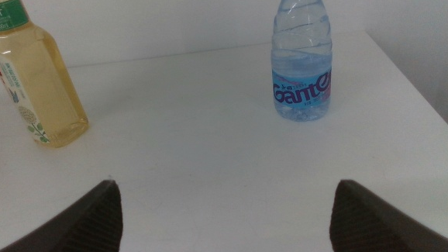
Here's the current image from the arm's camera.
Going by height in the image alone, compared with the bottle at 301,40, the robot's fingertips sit lower.
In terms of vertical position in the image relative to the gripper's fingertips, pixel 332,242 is further down.
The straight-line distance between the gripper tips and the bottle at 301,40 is 27.9 cm.
